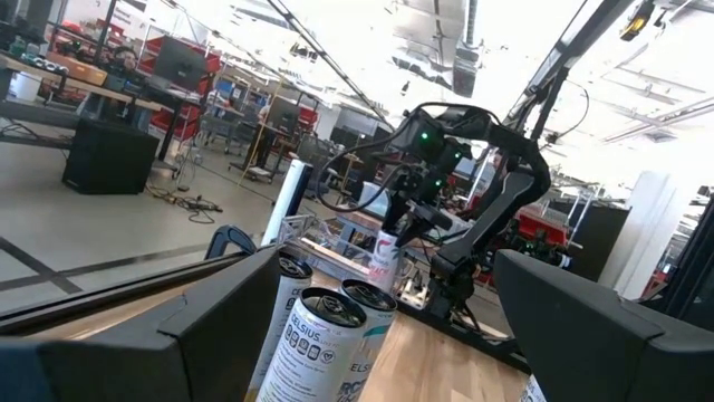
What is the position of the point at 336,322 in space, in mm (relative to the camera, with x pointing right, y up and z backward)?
(-17, -85, -260)

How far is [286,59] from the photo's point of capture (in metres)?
4.902

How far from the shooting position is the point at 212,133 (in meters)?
4.809

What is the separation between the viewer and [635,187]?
141.21 inches

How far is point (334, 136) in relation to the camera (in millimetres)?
4882

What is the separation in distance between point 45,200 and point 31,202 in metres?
0.100

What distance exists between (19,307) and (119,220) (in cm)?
311.0

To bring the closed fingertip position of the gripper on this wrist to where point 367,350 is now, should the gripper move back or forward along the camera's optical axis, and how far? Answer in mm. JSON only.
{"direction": "forward", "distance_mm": 200}

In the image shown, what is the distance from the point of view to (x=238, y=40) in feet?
15.896

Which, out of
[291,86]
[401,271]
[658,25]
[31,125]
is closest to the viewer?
[401,271]

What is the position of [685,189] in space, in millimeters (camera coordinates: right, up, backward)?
(3116, 142, -3416)

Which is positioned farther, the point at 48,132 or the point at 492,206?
the point at 48,132

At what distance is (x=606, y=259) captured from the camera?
3.563 metres

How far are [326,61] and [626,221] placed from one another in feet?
12.847

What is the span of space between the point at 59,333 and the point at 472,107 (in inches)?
24.67

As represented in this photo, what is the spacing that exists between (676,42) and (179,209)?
4753 millimetres

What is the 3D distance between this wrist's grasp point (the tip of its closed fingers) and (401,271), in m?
0.562

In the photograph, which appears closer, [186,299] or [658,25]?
[186,299]

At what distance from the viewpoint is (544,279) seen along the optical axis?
0.083 meters

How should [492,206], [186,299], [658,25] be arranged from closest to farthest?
[186,299] → [492,206] → [658,25]

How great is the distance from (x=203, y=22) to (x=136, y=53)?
139.6cm

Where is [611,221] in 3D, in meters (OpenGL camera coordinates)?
(2.460, -0.170, -3.490)

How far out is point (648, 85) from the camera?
349.6 centimetres

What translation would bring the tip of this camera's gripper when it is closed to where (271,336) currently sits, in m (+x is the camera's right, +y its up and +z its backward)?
(-0.084, -0.093, -0.195)

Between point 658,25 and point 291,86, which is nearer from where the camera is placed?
point 658,25

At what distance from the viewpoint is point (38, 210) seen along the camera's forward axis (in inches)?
103.37

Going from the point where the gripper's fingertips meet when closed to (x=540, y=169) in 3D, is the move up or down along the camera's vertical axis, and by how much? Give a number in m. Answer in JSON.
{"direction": "up", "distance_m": 0.090}
